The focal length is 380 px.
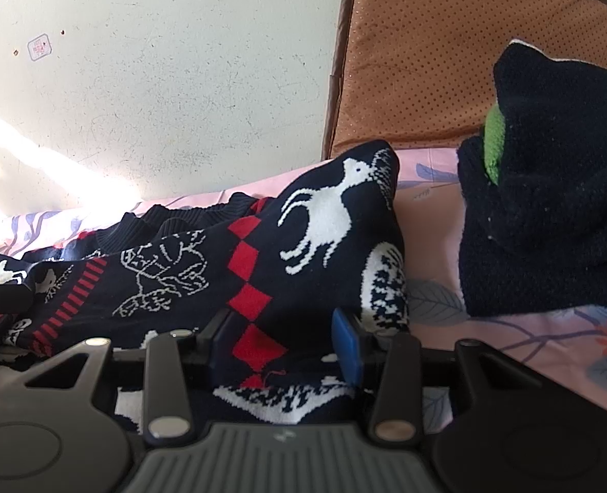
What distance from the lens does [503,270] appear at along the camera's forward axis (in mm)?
151

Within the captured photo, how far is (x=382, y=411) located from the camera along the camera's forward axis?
0.064 metres

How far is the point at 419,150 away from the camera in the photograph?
0.318 meters

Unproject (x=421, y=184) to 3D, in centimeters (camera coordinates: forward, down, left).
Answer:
(27.8, -4.6, -8.9)

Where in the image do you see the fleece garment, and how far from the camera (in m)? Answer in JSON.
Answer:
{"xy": [589, 206], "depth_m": 0.117}

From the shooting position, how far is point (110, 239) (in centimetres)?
30.7

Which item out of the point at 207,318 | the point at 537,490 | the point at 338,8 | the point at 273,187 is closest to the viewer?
the point at 537,490

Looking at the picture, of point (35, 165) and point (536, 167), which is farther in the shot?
point (35, 165)

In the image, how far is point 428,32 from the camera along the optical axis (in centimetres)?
26.9

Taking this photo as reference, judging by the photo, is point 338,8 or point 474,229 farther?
point 338,8

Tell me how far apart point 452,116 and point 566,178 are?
7.90 inches

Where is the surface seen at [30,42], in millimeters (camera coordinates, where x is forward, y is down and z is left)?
(295, -220, 296)

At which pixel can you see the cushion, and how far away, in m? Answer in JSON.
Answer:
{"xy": [471, 41], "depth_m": 0.267}

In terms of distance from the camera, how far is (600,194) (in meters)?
0.114

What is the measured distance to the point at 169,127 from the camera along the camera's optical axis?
13.91 inches

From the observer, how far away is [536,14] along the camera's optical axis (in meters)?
0.241

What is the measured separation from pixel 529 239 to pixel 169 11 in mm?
333

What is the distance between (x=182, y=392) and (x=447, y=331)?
13.5 cm

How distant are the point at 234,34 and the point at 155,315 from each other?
24.7 centimetres
